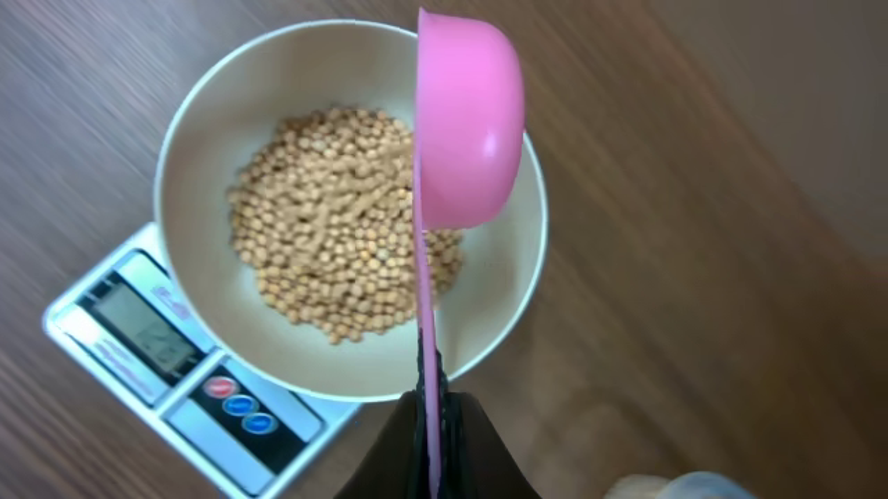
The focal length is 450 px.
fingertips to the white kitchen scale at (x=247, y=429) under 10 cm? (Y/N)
N

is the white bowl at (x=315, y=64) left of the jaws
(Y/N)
Y

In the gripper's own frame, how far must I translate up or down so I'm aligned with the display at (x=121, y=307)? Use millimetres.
down: 54 mm

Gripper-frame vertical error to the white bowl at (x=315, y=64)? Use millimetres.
up: 62 mm

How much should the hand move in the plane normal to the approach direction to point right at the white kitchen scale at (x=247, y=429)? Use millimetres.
left: 105 mm / down: 119 mm

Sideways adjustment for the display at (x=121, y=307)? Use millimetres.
left: 168 mm

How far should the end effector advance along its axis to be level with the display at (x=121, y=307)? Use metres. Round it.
0.13 m

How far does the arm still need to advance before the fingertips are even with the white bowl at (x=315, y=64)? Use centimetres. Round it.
16 cm

